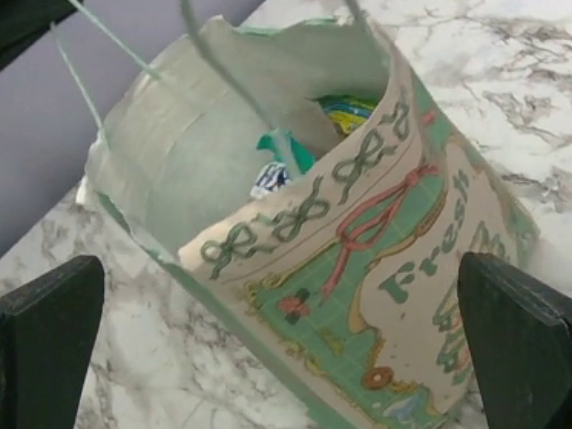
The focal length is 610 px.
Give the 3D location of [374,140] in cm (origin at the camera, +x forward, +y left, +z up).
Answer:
(24.1, -3.6, 3.0)

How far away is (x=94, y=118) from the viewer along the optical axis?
81.2 cm

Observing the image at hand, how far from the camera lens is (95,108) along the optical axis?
790 millimetres

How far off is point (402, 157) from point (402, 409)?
0.500 feet

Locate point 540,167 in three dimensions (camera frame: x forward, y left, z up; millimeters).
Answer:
(503, -217, 40)

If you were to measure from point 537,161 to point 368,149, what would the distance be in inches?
12.75

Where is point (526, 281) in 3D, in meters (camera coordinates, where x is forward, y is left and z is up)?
(0.118, -0.048, -0.013)

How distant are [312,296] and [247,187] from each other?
0.562 feet

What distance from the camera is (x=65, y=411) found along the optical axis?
0.13 metres

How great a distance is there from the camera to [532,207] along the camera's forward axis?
48.5 cm

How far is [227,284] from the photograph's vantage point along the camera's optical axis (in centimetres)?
25.8

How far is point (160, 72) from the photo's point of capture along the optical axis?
0.39m

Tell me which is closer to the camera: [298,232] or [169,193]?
[298,232]

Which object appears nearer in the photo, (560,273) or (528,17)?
(560,273)

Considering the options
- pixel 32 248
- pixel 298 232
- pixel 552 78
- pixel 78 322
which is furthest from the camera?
pixel 32 248

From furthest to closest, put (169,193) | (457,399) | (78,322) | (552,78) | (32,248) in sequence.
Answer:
1. (32,248)
2. (552,78)
3. (169,193)
4. (457,399)
5. (78,322)

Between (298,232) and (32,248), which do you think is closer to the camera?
(298,232)

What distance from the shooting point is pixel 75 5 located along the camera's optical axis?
0.42 metres

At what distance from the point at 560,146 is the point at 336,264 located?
33.2 cm

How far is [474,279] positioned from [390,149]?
0.384 ft

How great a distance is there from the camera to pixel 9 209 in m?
0.80

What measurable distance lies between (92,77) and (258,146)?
447 millimetres

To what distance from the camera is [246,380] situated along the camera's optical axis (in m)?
0.52
